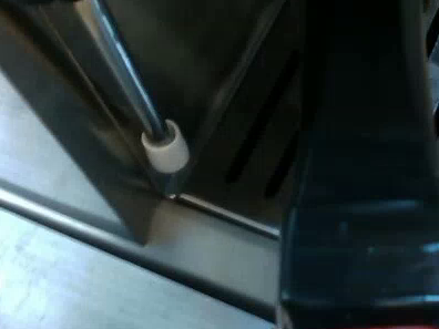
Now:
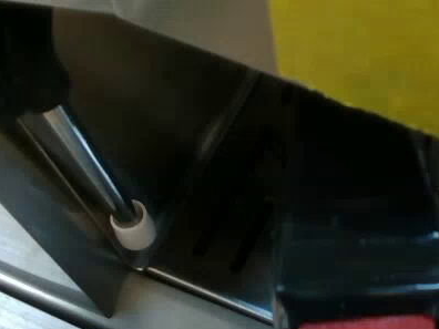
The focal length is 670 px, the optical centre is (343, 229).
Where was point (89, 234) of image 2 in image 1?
[121, 152]
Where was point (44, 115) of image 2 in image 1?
[76, 5]
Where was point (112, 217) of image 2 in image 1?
[144, 136]
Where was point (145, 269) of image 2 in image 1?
[178, 196]
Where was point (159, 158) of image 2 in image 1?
[188, 79]
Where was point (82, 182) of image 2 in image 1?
[114, 91]
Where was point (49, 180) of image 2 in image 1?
[80, 86]
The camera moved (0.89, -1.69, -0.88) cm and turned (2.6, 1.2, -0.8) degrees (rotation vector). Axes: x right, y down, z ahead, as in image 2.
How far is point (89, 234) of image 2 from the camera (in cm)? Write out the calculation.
In image 1: (121, 152)
Lens distortion: small
Without the rotation = (121, 152) rotated by (-2.6, -1.2, 0.8) degrees = (107, 179)
Parallax in y = 179 − 234 = -55 px
Pixels from centre = 179 − 229 = -50 px
Depth = (focal length × move down − pixels from centre × move ahead) / parallax = (670 × (-1.69) − (-50) × (-0.88)) / (-55) = (-1132.3 − 44) / (-55) = -1176.3 / (-55) = 21.4 cm
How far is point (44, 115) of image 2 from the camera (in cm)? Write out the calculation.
In image 1: (76, 5)
Lens distortion: small
Without the rotation = (76, 5) rotated by (-2.6, -1.2, 0.8) degrees = (66, 33)
Parallax in y = 33 − 115 = -82 px
Pixels from centre = 33 − 229 = -196 px
Depth = (focal length × move down − pixels from centre × move ahead) / parallax = (670 × (-1.69) − (-196) × (-0.88)) / (-82) = (-1132.3 − 172.48) / (-82) = -1304.78 / (-82) = 15.9 cm
